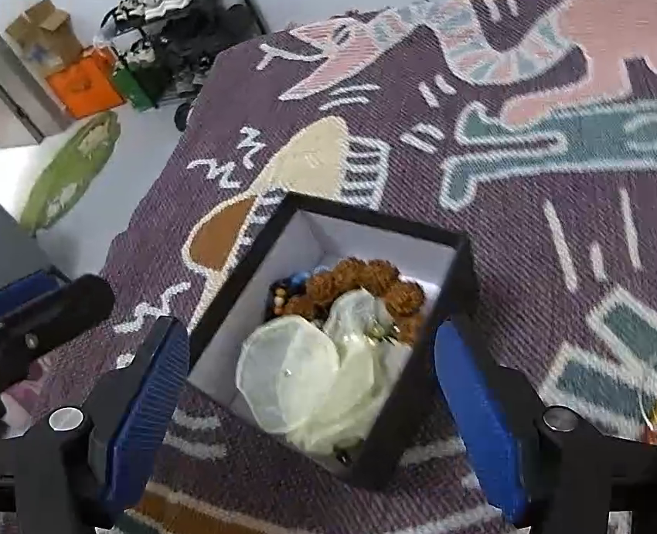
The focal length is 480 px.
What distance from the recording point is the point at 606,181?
0.825 ft

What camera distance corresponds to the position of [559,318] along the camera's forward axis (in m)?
0.223

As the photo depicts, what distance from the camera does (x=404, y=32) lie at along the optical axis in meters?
0.387

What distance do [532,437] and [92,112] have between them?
9.035 ft

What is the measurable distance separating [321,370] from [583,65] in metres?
0.297

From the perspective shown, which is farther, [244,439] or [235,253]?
[235,253]

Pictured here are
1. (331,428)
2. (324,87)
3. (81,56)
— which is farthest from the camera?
(81,56)

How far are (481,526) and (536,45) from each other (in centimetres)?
34.4

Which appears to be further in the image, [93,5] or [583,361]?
[93,5]

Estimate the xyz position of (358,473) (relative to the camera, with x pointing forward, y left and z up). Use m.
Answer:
(0.174, -0.012, -0.081)

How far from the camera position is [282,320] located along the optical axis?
9.29 inches

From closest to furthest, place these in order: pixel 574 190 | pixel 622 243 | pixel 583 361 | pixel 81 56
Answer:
pixel 583 361 < pixel 622 243 < pixel 574 190 < pixel 81 56

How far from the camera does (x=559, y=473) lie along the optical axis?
0.221ft

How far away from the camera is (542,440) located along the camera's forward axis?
7.7cm

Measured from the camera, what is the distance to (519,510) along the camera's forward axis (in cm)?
6.8

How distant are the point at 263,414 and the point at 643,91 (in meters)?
0.324

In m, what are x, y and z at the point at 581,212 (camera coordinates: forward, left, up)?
(0.249, -0.148, 0.028)

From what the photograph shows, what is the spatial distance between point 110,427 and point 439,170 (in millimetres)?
271

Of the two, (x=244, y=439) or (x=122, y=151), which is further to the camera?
(x=122, y=151)

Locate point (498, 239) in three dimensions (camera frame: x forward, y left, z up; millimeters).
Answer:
(261, -98, 14)

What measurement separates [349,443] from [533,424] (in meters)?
0.109

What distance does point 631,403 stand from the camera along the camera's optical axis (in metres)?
0.186

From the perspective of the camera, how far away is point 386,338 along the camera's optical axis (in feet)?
0.713
